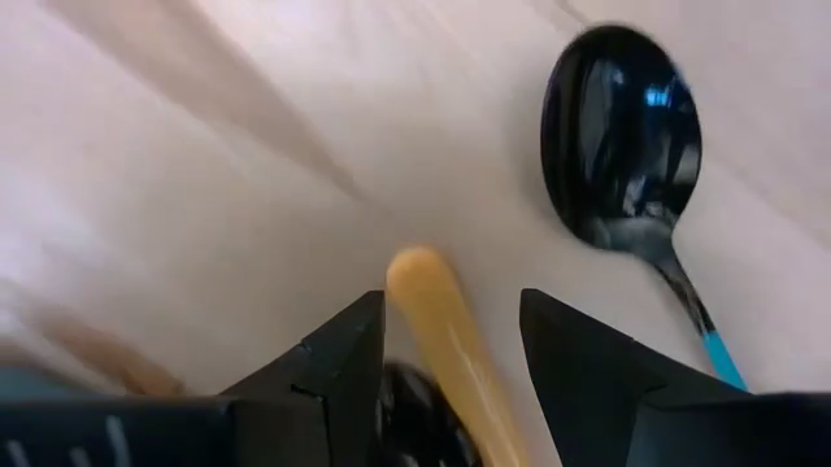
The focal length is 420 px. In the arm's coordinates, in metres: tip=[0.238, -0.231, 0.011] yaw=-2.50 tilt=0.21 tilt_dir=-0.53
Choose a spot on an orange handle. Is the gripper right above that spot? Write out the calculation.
Orange handle: pixel (442, 343)
Where the gripper would land: (456, 289)
Offset right in the image ≈ -0.005 m
Offset up in the image ≈ -0.016 m
Image right, in the arm's axes = (cos(yaw), sin(yaw)) = (cos(-2.50), sin(-2.50)) = (-0.801, -0.598)
Image up, in the arm's axes = (-sin(yaw), cos(yaw)) = (0.598, -0.801)
Move = offset right * image right + offset up * image up = -0.005 * (-0.801, -0.598) + (-0.016) * (0.598, -0.801) = (-0.006, 0.016) m
Goal = tip + move = (0.238, -0.231) + (-0.006, 0.016) = (0.232, -0.215) m
Distance to move = sqrt((-0.006)^2 + 0.016^2) = 0.017 m
Lined up (within 0.02 m)? 0.017 < 0.02, so yes
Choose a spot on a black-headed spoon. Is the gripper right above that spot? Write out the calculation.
Black-headed spoon: pixel (623, 144)
Where the gripper would land: (456, 289)
Offset right in the image ≈ 0.040 m
Offset up in the image ≈ 0.043 m
Image right, in the arm's axes = (cos(yaw), sin(yaw)) = (cos(-2.50), sin(-2.50)) = (-0.801, -0.598)
Image up, in the arm's axes = (-sin(yaw), cos(yaw)) = (0.598, -0.801)
Move = offset right * image right + offset up * image up = 0.040 * (-0.801, -0.598) + 0.043 * (0.598, -0.801) = (-0.006, -0.058) m
Goal = tip + move = (0.238, -0.231) + (-0.006, -0.058) = (0.232, -0.289) m
Distance to move = sqrt((-0.006)^2 + (-0.058)^2) = 0.058 m
Lined up (within 0.02 m)? 0.058 >= 0.02, so no
